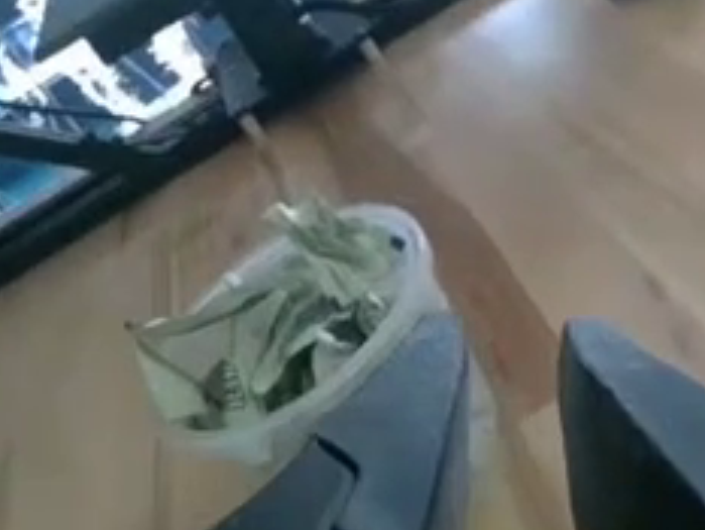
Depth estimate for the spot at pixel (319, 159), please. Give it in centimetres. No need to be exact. 64 centimetres
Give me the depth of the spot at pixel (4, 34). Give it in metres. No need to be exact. 2.94 metres
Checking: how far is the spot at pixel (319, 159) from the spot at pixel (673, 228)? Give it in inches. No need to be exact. 12 inches
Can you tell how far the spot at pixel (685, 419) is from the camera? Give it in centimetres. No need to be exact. 8 centimetres
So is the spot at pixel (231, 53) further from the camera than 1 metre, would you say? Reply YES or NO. NO
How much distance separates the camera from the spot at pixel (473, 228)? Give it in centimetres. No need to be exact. 47 centimetres
